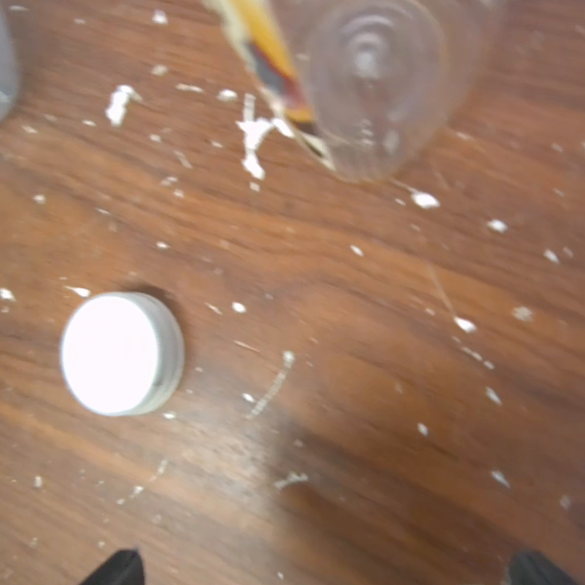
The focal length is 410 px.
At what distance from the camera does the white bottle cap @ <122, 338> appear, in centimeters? Around 14.1 centimeters
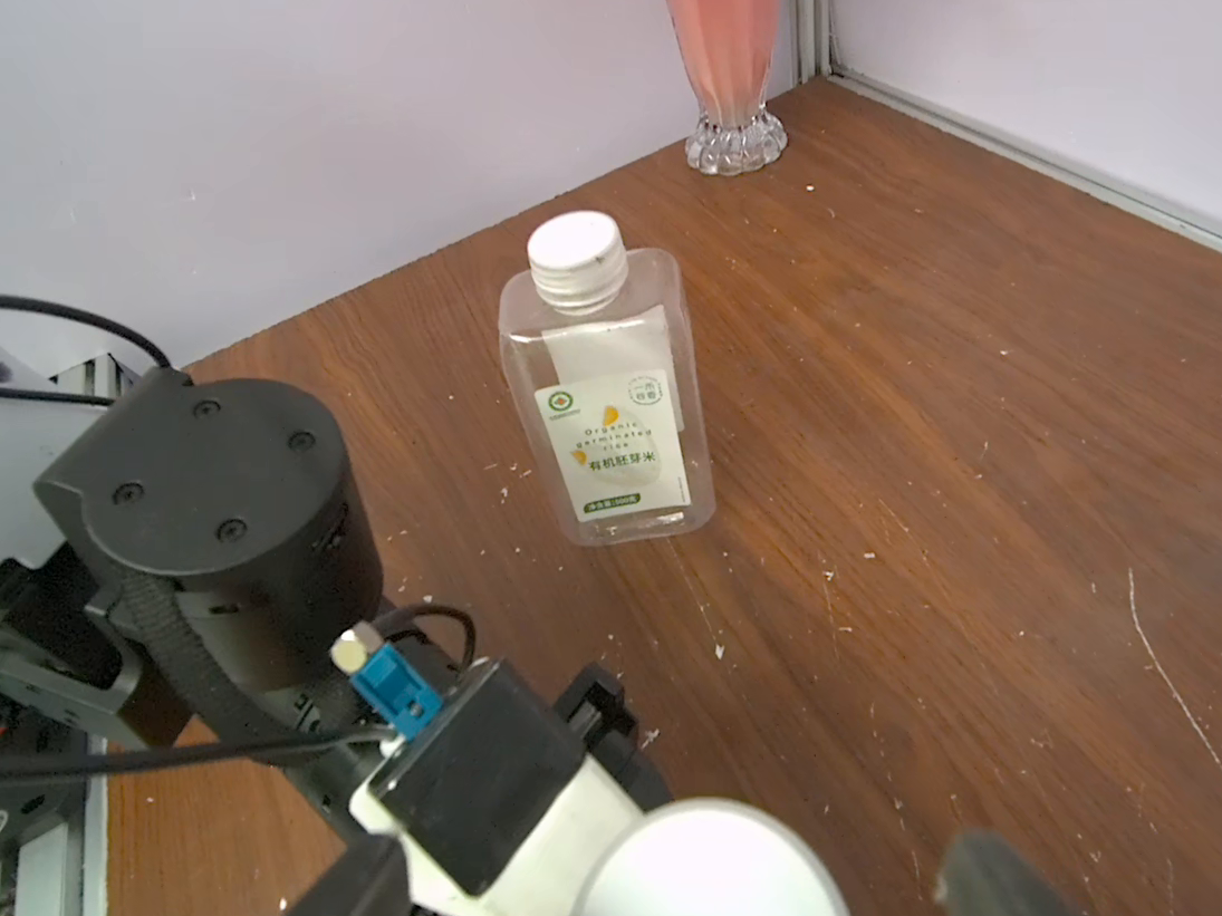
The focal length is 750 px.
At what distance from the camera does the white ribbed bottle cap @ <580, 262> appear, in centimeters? Around 30.3 centimeters
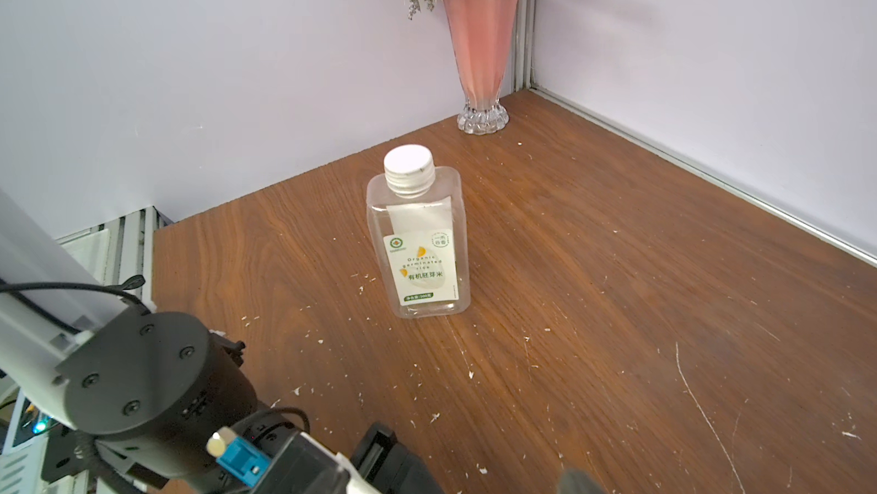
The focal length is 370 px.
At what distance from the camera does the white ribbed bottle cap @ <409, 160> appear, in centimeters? Around 30.1 centimeters
